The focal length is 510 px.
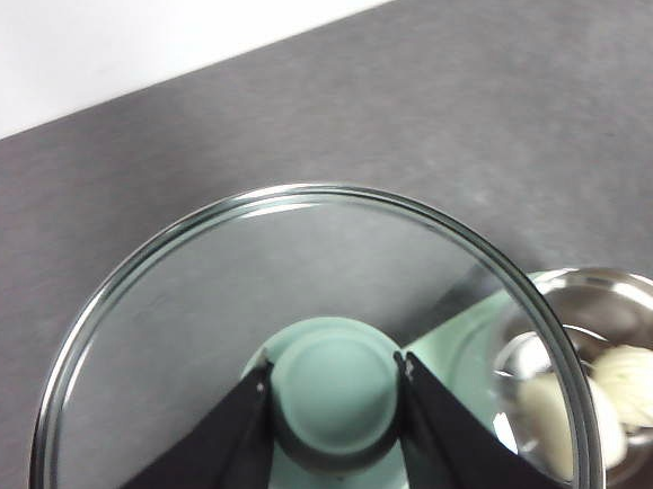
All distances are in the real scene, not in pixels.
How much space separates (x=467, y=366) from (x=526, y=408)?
49 mm

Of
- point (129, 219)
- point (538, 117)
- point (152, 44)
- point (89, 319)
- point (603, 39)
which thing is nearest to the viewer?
point (89, 319)

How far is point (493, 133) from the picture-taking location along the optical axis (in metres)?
0.561

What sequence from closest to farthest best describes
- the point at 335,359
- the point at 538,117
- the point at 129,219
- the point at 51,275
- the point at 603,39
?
the point at 335,359 → the point at 51,275 → the point at 129,219 → the point at 538,117 → the point at 603,39

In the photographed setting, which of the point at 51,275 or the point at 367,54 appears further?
the point at 367,54

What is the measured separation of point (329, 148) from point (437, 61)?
183 millimetres

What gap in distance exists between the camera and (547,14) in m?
0.656

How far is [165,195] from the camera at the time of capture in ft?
1.611

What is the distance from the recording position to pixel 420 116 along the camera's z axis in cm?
56.2

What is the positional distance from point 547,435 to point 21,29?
50.2 cm

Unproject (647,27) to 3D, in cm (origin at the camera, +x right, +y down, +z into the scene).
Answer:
(41.9, -28.3, 66.4)

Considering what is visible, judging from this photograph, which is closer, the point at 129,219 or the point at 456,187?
the point at 129,219

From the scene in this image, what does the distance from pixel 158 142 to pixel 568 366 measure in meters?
0.458

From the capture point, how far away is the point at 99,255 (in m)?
0.458

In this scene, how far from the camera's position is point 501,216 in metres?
0.514

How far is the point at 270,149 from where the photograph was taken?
52.6cm

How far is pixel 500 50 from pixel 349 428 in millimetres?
619

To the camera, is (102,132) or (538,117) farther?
(538,117)

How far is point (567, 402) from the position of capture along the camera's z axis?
0.496ft

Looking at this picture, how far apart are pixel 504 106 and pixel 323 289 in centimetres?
31.0

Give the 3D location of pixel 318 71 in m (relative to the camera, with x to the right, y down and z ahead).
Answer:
(-0.009, -0.195, 0.579)

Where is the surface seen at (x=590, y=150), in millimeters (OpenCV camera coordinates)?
(291, -104, 563)

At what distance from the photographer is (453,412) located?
0.091 metres
